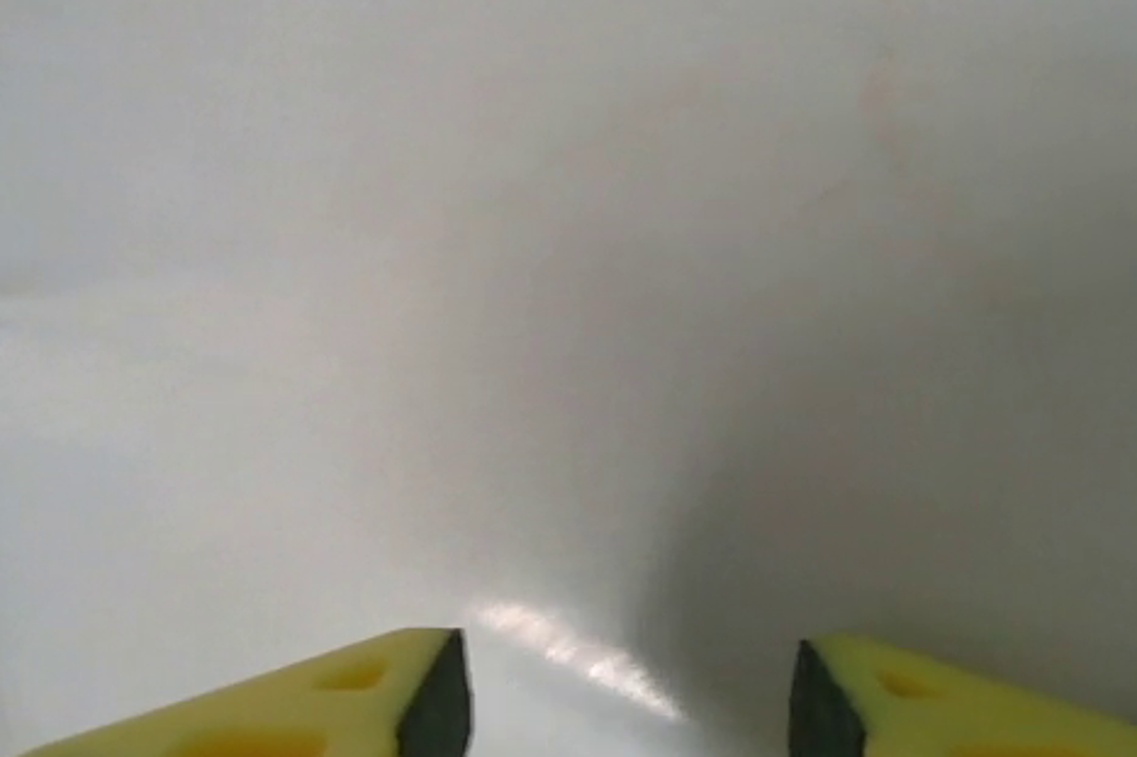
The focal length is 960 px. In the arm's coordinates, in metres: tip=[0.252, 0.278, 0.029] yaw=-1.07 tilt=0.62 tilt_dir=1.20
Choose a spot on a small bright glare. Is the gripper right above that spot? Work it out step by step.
Small bright glare: pixel (575, 658)
Where the gripper would land: (695, 628)
Offset right in the image ≈ -0.015 m
Offset up in the image ≈ -0.005 m
Image right, in the arm's axes = (cos(yaw), sin(yaw)) = (cos(-1.07), sin(-1.07)) = (0.480, -0.877)
Image up, in the arm's axes = (-sin(yaw), cos(yaw)) = (0.877, 0.480)
Move = offset right × image right + offset up × image up = -0.015 × (0.480, -0.877) + (-0.005) × (0.877, 0.480) = (-0.012, 0.011) m
New position = tip + move = (0.252, 0.278) + (-0.012, 0.011) = (0.240, 0.289) m
Distance to move = √((-0.012)² + 0.011²) = 0.016 m
Lined up (within 0.02 m)? 0.016 < 0.02, so yes
